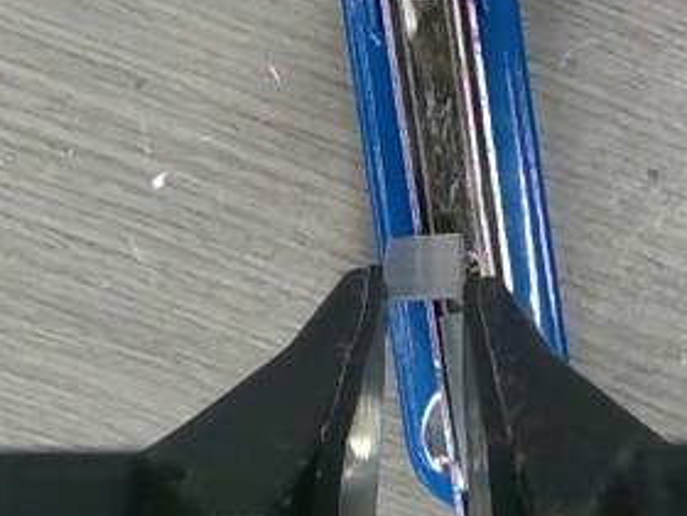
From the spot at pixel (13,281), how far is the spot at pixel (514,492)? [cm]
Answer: 16.6
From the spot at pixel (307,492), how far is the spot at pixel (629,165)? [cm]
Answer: 14.0
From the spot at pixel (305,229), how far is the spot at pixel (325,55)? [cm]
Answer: 3.6
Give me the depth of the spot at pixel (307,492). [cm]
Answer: 7.0
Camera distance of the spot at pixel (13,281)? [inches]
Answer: 8.4
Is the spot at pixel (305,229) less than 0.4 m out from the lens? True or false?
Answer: True.
